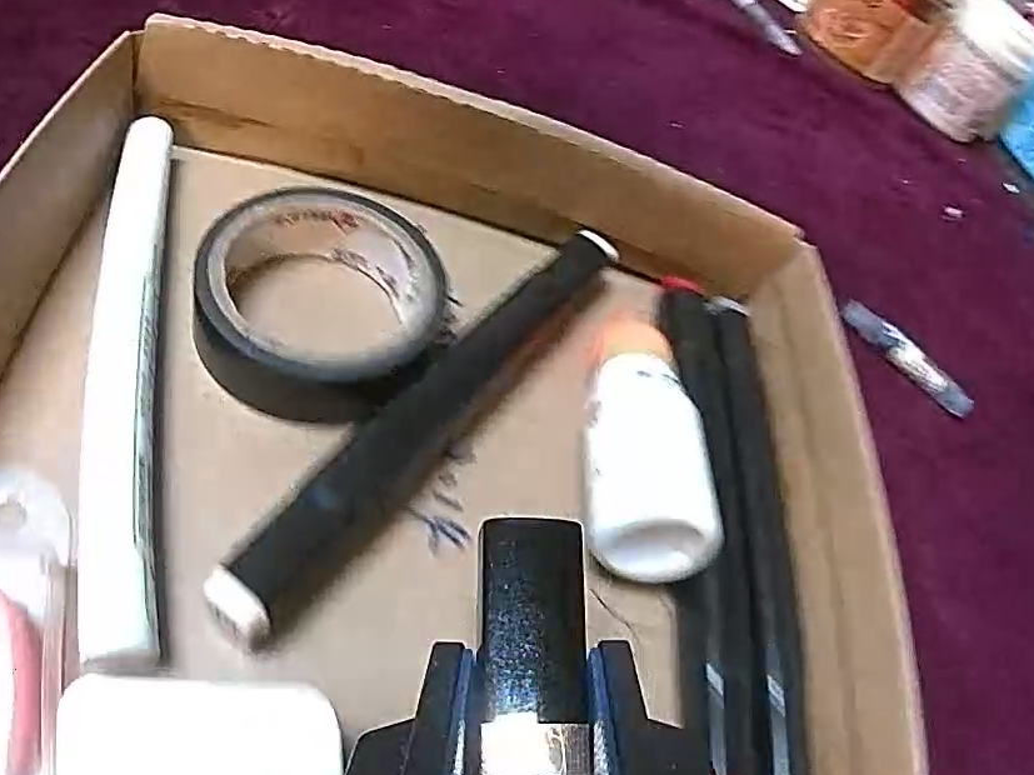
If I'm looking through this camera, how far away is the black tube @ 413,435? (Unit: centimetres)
15.1 centimetres.
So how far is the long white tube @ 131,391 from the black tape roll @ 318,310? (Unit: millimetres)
52 millimetres.
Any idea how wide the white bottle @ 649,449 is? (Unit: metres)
0.028 metres.
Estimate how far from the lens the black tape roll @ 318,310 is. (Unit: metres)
0.172 metres.
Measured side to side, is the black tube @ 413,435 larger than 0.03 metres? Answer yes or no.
No.
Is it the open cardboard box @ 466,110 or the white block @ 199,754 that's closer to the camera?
The white block.
